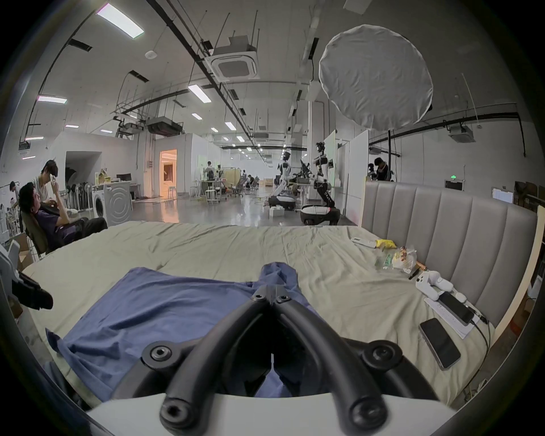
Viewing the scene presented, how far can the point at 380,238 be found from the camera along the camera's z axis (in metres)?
0.823

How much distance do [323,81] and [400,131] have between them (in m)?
7.687

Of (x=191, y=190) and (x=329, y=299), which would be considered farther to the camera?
(x=191, y=190)

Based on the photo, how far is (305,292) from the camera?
0.434 meters

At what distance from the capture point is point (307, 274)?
52.9 centimetres

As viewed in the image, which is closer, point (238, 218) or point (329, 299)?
point (329, 299)

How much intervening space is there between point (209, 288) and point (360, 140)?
124.87 inches

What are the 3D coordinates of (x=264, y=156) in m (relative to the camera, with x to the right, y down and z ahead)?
(-0.379, -2.794, 6.984)

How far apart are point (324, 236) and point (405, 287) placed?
1.788ft

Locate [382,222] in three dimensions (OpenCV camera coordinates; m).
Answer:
(0.662, 0.026, 0.828)

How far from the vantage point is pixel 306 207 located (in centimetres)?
289.6

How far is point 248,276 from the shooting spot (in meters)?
0.510

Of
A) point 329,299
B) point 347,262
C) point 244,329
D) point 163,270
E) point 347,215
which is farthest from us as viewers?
point 347,215

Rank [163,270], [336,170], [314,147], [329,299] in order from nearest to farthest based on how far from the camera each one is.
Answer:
[329,299] < [163,270] < [336,170] < [314,147]

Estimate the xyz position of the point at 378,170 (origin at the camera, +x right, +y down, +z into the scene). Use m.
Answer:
(2.698, -1.228, 3.428)

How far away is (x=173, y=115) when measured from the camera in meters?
5.275

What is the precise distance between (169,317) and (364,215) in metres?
1.208

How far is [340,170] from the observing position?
12.248 ft

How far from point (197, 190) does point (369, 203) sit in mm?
6968

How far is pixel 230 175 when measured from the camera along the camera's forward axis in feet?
21.815

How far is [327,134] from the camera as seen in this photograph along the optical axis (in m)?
5.431

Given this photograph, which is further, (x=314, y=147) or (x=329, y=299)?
(x=314, y=147)

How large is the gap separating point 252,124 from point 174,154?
4078 mm
